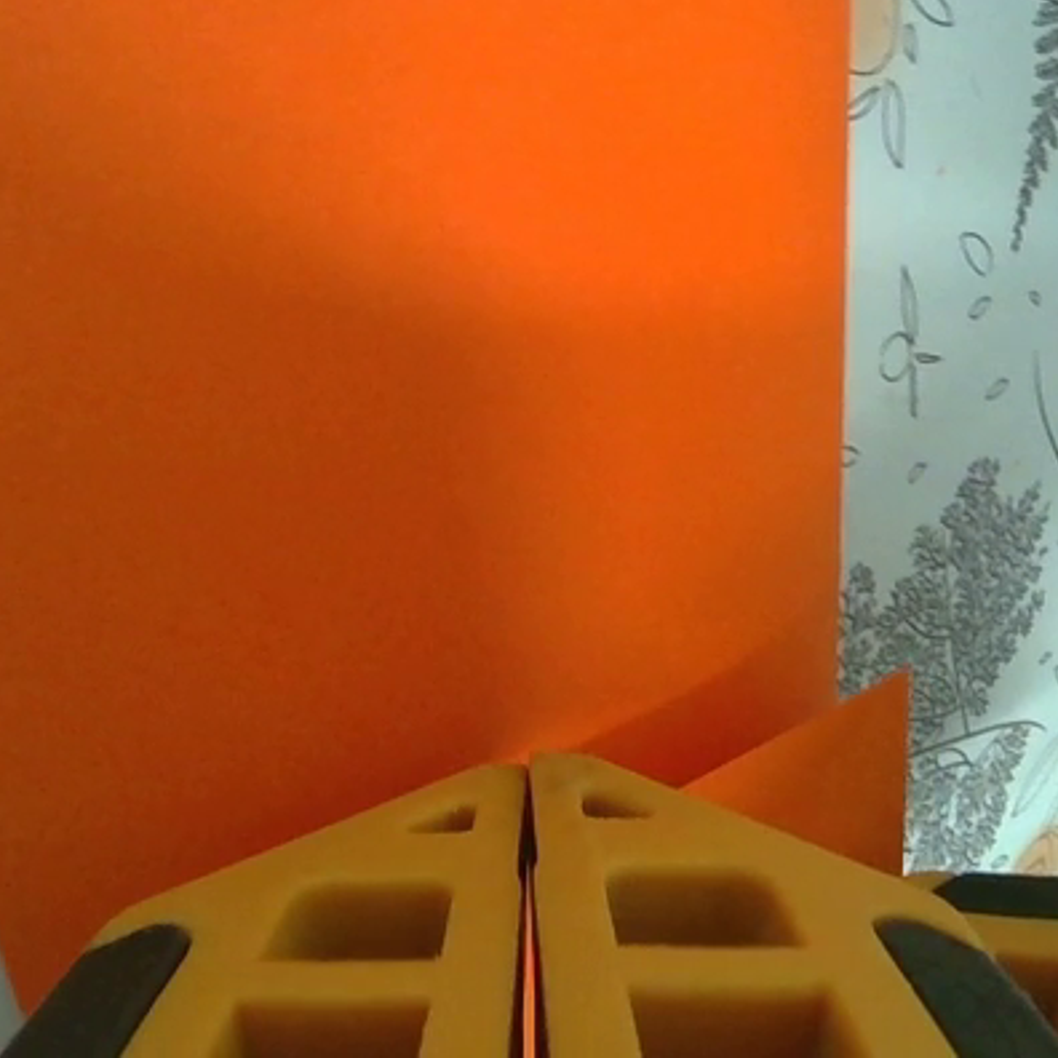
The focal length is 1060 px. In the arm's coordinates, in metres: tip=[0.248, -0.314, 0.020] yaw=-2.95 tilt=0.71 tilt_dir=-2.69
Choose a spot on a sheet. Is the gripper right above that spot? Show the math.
Sheet: at (332, 255)
Spot straight below the gripper: (462, 760)
Gap right in the picture: about -0.011 m
Gap up in the picture: about 0.049 m
Picture right, in the arm's axes = (cos(yaw), sin(yaw)) = (cos(-2.95), sin(-2.95)) = (-0.982, -0.190)
Picture up, in the arm's axes = (-sin(yaw), cos(yaw)) = (0.190, -0.982)
Move = gap right * picture right + gap up * picture up = -0.011 * (-0.982, -0.190) + 0.049 * (0.190, -0.982) = (0.020, -0.046) m
Goal = tip + move = (0.248, -0.314) + (0.020, -0.046) = (0.268, -0.360) m
Length of the move = sqrt(0.020^2 + (-0.046)^2) = 0.050 m
Lined up (within 0.02 m)? 0.050 >= 0.02, so no
